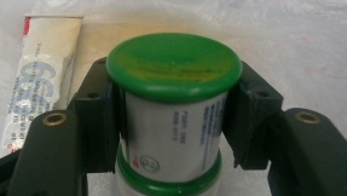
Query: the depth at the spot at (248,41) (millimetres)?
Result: About 161 mm.
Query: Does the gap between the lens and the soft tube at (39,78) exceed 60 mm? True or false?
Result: True
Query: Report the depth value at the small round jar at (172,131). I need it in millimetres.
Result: Depth: 81 mm.
